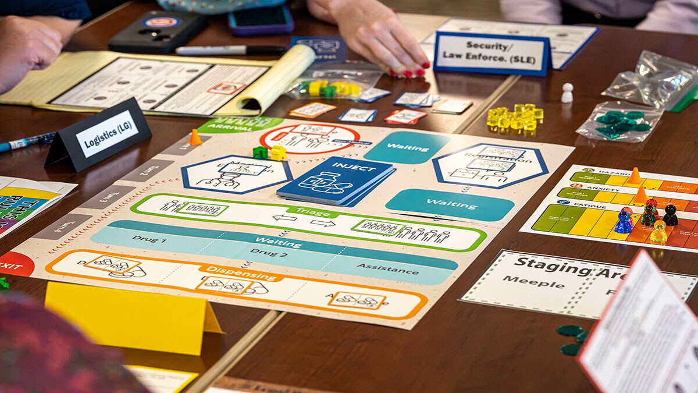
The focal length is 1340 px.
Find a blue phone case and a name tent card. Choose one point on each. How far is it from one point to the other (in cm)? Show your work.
Blue phone case: at (262, 23), depth ≈ 174.6 cm
Name tent card: at (135, 317), depth ≈ 110.4 cm
Offset across the image ≈ 33.1 cm
Depth offset = 174.6 - 110.4 = 64.2 cm
Straight-line distance = √(offset across the image² + depth offset²) = √(33.1² + 64.2²) = 72.2 cm
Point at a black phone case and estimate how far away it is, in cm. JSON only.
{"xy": [157, 32], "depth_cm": 172.3}
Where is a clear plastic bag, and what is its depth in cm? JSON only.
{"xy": [335, 80], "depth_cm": 158.0}
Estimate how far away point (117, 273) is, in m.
1.193
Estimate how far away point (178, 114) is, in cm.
150.3
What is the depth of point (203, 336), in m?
1.114
